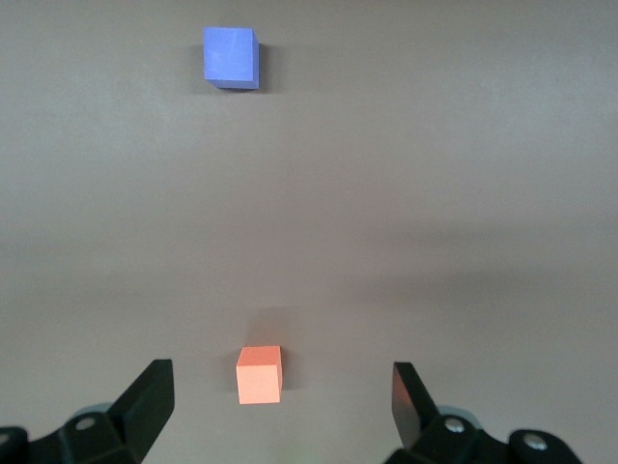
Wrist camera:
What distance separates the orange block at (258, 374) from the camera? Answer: about 21.4 inches
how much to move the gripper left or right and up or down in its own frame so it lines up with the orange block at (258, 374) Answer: left: 2.5 inches; down: 7.4 inches
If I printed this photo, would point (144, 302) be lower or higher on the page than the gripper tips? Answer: higher
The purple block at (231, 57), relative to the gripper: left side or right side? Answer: left
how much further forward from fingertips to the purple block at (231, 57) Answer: about 12.5 inches
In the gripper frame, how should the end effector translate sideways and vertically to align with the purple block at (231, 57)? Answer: left: 3.3 inches; up: 9.4 inches
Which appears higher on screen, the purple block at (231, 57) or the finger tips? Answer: the purple block at (231, 57)
